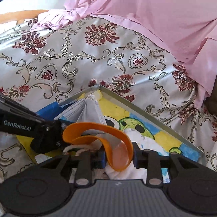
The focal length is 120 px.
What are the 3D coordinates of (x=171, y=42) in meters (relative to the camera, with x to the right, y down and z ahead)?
(0.366, -0.405, 0.592)

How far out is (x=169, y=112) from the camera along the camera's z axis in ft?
1.146

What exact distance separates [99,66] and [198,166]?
1.173 ft

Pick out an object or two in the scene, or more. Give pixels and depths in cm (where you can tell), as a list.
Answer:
- shallow tray [143, 114]: 30.4 cm
- grey face mask [90, 113]: 23.3 cm
- curled orange band [100, 132]

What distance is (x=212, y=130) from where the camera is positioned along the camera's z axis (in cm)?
30.2

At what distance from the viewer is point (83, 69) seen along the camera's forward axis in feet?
1.139

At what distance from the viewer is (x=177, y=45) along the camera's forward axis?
58.4 centimetres

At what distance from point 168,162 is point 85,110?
0.620 feet

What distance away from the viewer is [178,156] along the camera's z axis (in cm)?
7.5

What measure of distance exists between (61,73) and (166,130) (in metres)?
0.330

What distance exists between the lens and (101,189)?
0.049 meters

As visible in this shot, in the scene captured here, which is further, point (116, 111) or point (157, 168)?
point (116, 111)

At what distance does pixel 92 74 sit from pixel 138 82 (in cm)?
13.6

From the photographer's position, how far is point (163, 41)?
1.991ft

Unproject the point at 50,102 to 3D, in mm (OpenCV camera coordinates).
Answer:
(-140, -16, 274)

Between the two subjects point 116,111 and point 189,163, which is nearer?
point 189,163

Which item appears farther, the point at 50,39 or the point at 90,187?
the point at 50,39

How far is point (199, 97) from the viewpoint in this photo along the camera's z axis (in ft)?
1.268
